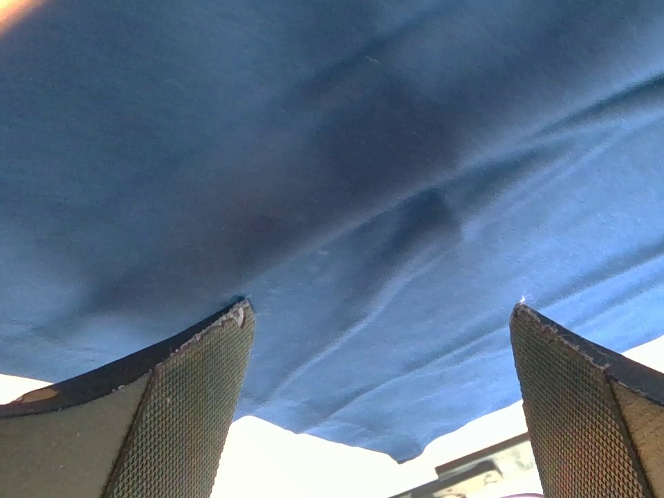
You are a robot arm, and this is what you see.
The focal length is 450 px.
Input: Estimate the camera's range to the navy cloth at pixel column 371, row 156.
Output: 0.121 meters
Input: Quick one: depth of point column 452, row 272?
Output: 0.173 meters
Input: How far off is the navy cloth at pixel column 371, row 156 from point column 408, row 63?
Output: 0.027 meters
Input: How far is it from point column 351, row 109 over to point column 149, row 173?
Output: 0.051 meters
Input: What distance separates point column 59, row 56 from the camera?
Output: 0.090 meters
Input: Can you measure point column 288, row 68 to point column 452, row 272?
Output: 0.105 meters
